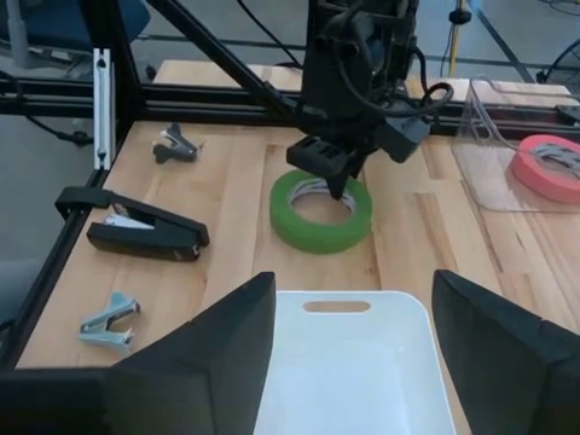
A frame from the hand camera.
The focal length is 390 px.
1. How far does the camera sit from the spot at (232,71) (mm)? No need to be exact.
533mm
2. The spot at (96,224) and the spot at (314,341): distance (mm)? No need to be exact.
262mm
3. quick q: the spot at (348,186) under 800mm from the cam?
yes
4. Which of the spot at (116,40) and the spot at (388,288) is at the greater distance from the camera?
the spot at (116,40)
